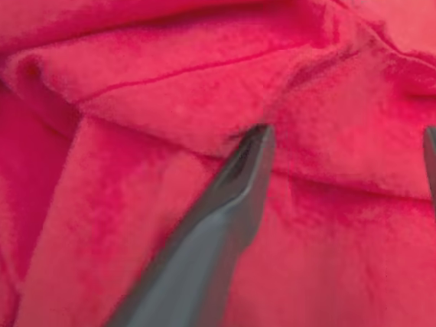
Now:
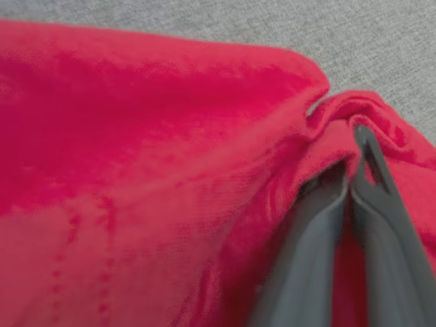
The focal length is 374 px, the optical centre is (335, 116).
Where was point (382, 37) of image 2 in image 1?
out of view
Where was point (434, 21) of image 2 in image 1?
out of view
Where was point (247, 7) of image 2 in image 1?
out of view
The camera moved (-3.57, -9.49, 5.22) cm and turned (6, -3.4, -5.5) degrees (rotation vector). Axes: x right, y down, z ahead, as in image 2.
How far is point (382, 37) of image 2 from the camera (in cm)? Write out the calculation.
In image 1: out of view, so can't triangulate
Estimated depth ~ 16.3 cm
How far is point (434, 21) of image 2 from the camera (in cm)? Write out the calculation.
In image 1: out of view, so can't triangulate
Estimated depth ~ 17.9 cm
